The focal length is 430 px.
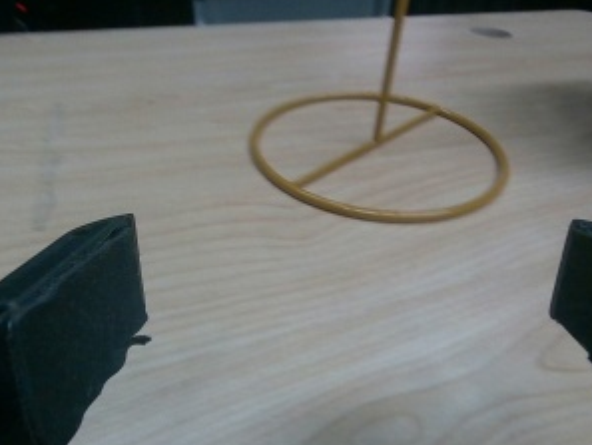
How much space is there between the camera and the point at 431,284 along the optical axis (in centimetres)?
18.3

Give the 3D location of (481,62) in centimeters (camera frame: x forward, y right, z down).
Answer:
(43.0, 18.7, -16.1)

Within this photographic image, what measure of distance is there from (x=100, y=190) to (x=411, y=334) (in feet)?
0.567

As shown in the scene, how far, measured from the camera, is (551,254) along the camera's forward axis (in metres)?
0.201

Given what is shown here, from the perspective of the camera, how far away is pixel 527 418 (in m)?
0.137

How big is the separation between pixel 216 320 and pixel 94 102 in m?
0.230

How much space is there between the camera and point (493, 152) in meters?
0.278

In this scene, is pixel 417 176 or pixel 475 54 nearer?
pixel 417 176

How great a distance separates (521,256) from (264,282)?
12.0cm

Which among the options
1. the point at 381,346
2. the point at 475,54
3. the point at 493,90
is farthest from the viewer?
the point at 475,54

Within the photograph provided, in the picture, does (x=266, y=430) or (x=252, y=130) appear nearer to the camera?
(x=266, y=430)

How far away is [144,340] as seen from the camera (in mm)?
151

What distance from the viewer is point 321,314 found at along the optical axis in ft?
0.556

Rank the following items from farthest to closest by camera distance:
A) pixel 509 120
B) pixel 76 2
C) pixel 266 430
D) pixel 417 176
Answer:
1. pixel 76 2
2. pixel 509 120
3. pixel 417 176
4. pixel 266 430

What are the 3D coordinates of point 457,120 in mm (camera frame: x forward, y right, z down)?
(310, 117, -74)

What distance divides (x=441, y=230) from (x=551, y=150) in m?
0.133

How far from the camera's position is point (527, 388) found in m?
0.146

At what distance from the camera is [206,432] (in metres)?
0.132

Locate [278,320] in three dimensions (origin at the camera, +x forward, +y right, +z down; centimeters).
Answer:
(16.7, -0.7, 3.8)

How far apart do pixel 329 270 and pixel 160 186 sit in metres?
0.108

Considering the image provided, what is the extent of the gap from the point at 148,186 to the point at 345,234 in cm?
11.0

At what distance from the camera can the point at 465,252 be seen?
7.88 inches

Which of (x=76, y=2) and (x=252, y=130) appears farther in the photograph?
(x=76, y=2)
